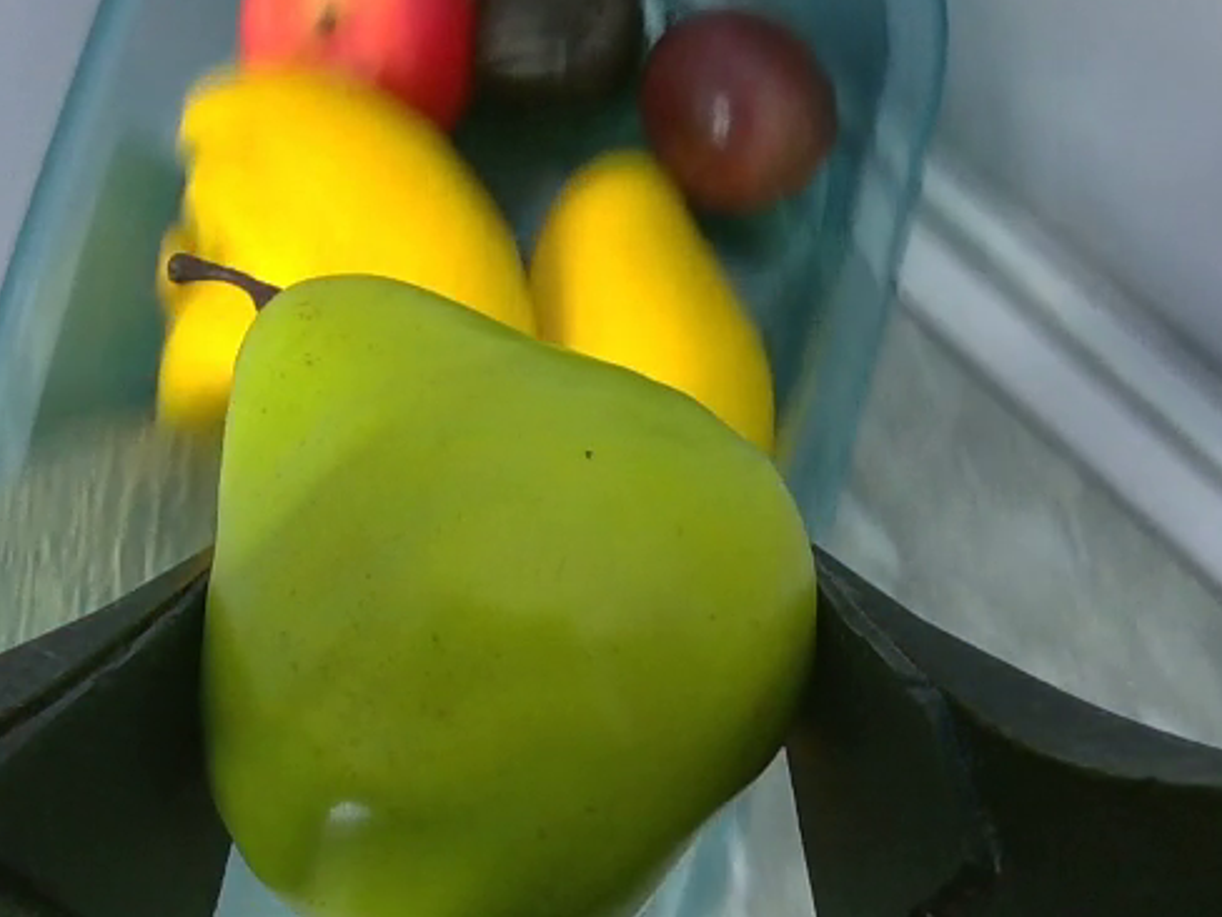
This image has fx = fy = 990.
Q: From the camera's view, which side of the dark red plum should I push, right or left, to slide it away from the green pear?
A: left
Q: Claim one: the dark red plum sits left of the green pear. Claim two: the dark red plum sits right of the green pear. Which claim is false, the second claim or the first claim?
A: the first claim
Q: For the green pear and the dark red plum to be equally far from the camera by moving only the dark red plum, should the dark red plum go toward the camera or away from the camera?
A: toward the camera
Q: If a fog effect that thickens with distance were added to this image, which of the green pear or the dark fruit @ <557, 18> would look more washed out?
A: the dark fruit
